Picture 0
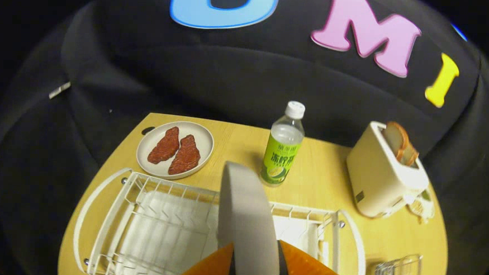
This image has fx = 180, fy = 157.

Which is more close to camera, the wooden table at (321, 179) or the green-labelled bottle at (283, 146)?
the green-labelled bottle

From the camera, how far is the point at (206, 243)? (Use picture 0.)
approximately 9.9 inches

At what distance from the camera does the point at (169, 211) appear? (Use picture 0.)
approximately 11.6 inches

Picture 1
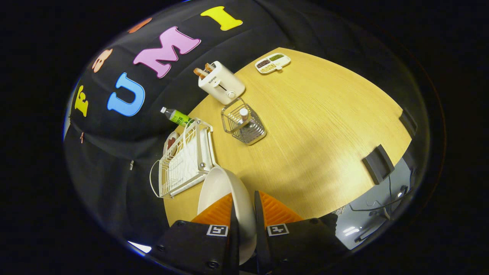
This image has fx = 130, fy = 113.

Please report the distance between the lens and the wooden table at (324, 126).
approximately 9.5 inches

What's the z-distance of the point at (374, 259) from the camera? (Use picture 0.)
approximately 8.9 inches

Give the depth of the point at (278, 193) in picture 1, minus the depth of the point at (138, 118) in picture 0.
-15.6 inches

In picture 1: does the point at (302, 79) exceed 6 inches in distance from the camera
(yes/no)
yes

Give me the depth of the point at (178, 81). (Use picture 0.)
approximately 21.2 inches

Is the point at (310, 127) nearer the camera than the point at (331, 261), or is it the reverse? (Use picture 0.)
the point at (331, 261)

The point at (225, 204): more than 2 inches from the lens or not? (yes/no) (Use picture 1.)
yes

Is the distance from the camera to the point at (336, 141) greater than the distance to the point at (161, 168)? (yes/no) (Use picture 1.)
no

